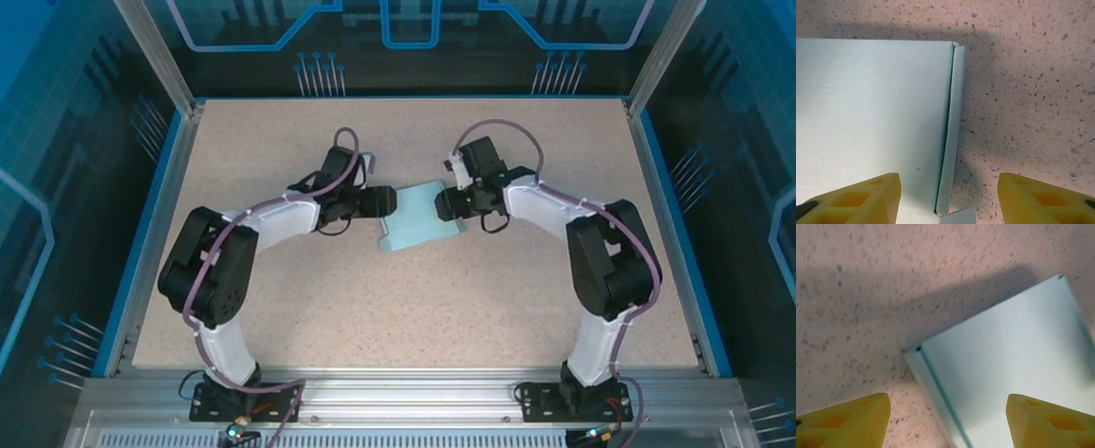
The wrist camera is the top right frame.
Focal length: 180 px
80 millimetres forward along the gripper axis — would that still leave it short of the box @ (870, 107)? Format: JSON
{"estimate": false}
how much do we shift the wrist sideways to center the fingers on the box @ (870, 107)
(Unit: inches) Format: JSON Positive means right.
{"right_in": -1.8}
